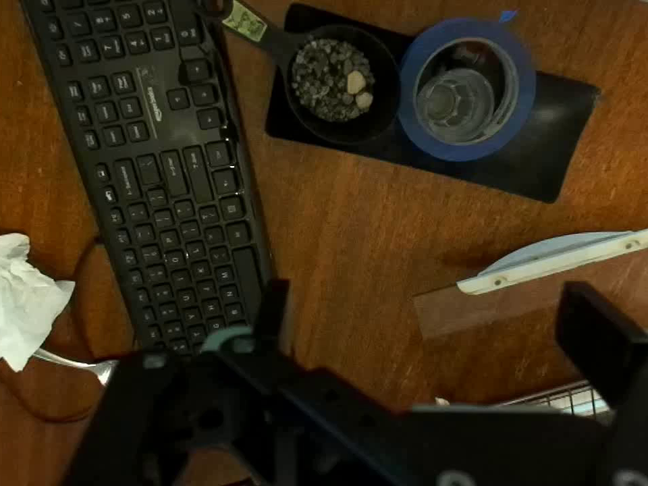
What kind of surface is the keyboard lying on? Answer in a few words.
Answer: A brown wooden tabletop
Looking at this photo, what's the depth of the scoop near (386, 88) (millimetres)? Answer in JSON.
Answer: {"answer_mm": 395}
Quick one: depth of the spot near (567, 260) (millimetres)? Answer in JSON.
Answer: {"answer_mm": 440}
I'm wondering how far pixel (607, 150) is from the spot near (567, 260). [millimetres] Answer in JSON.
Answer: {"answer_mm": 106}
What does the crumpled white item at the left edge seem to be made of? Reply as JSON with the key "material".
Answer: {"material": "paper"}
Estimate depth: the keyboard near (164, 192). [millimetres] Answer in JSON.
Answer: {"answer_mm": 421}
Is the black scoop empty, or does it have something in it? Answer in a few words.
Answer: It has small stones in it
